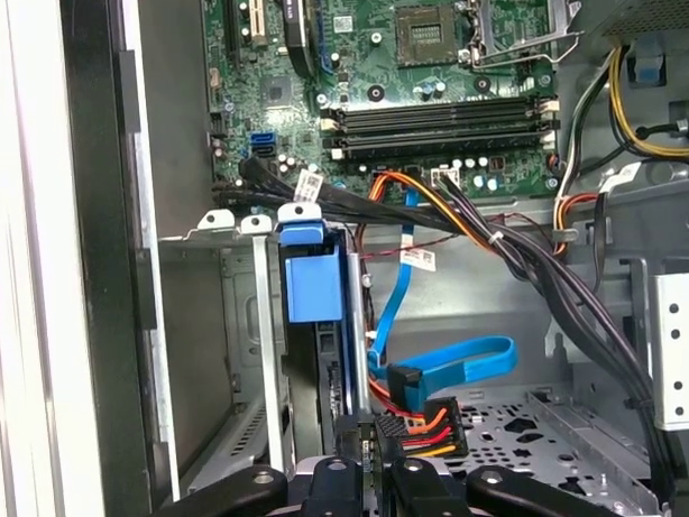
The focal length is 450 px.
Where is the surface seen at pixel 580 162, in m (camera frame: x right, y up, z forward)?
(0.166, 0.068, 0.312)

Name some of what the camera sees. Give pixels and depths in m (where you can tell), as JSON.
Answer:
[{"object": "disk", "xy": [327, 372], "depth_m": 0.186}, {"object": "power plug", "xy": [458, 431], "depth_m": 0.188}, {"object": "blue data cable", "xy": [442, 361]}]

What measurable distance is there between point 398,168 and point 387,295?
0.310ft

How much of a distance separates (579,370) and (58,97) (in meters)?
0.45

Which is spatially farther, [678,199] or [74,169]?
[678,199]

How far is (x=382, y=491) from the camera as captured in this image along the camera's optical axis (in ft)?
0.39

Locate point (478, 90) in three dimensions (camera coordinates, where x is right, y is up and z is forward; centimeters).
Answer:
(9.5, 11.9, 31.7)

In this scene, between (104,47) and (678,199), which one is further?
(678,199)

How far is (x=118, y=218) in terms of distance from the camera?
165mm

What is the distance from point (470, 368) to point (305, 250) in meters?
0.09

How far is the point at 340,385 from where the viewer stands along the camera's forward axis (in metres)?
0.19

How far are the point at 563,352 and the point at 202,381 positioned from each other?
8.80 inches

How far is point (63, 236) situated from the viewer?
347 millimetres

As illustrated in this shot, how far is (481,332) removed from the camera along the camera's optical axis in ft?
1.11

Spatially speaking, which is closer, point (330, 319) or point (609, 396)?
point (330, 319)

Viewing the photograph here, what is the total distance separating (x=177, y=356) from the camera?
0.23m

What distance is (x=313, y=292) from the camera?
18.0 centimetres

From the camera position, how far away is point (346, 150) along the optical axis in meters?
0.30
